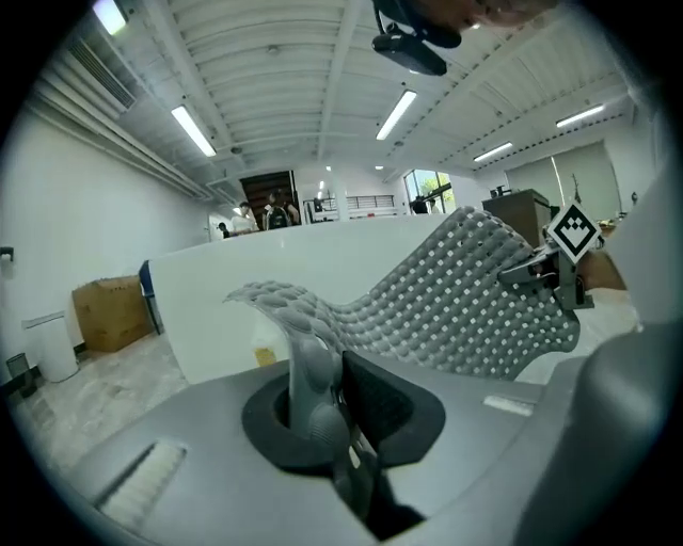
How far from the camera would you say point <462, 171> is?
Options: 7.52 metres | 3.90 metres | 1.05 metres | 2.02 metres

3.90 metres

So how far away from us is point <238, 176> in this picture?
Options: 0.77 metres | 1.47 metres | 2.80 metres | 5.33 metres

2.80 metres

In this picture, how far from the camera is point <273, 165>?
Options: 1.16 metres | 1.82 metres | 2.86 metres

2.86 metres

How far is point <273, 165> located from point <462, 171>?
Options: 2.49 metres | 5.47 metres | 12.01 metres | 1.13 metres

5.47 metres

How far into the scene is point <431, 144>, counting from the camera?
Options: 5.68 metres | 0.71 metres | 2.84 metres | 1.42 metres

2.84 metres

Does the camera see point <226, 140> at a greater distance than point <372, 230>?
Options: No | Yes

Yes

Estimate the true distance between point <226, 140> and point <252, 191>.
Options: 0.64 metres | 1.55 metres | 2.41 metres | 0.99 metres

1.55 metres

